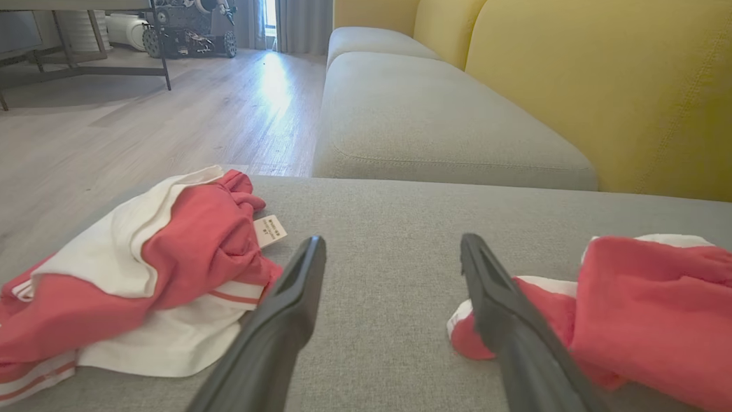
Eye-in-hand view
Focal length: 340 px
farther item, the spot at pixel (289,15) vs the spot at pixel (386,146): The spot at pixel (289,15).
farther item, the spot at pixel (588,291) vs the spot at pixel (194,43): The spot at pixel (194,43).
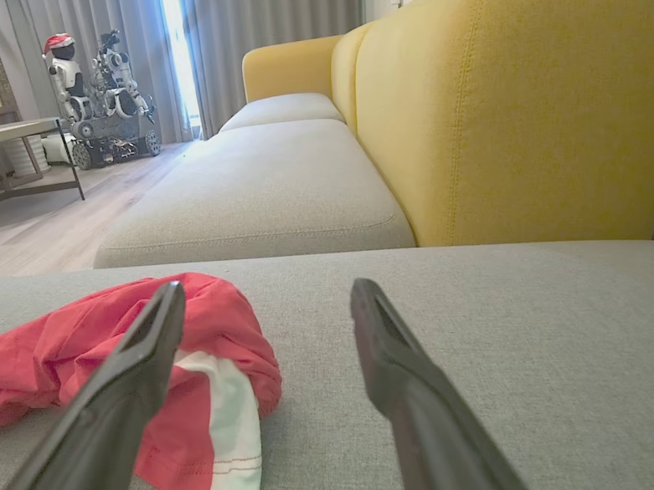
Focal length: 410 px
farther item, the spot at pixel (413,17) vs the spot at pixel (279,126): The spot at pixel (279,126).
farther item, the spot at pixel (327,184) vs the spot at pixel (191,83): The spot at pixel (191,83).
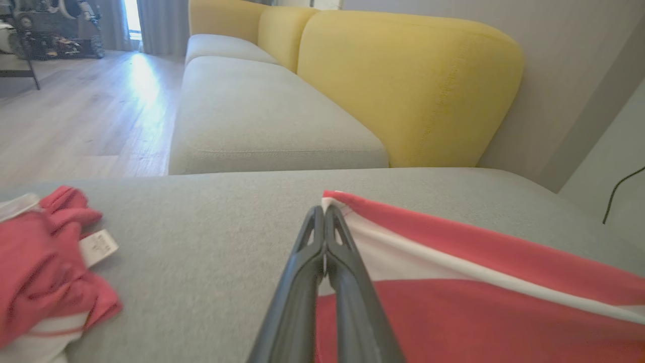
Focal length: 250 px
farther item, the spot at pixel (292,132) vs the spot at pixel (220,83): The spot at pixel (220,83).
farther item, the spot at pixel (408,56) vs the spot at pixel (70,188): The spot at pixel (408,56).
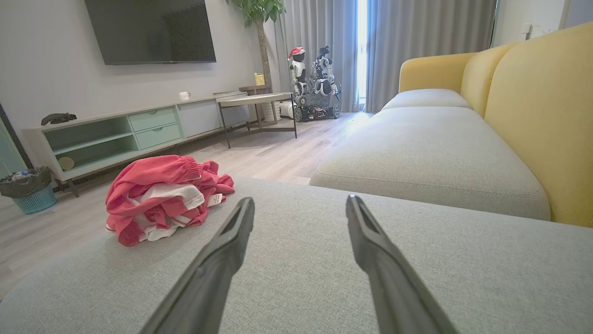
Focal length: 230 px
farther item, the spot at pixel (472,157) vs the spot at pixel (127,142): The spot at pixel (127,142).
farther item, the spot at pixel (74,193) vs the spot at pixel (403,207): The spot at pixel (74,193).
